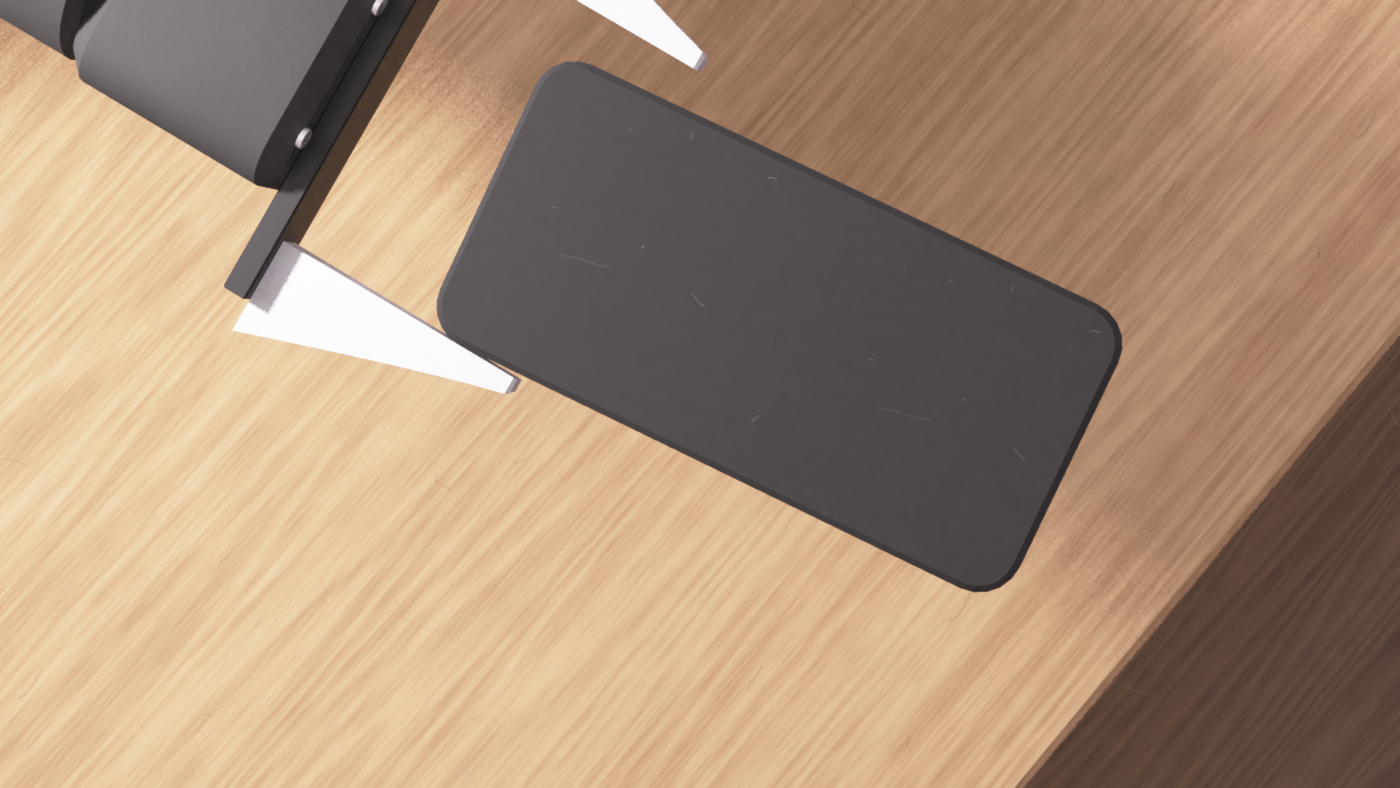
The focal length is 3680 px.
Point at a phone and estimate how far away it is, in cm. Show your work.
Location: (779, 326)
Endpoints: (488, 185), (1068, 465)
Span in pixels = √((1068 - 488)² + (465 - 185)²) = 644 px
Physical span ≈ 14.3 cm
Depth = focal length × physical span / span in pixels = 3680 × 14.3 / 644 = 81.7 cm
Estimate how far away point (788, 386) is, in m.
0.81
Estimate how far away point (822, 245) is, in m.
0.81
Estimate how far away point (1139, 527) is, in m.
1.13
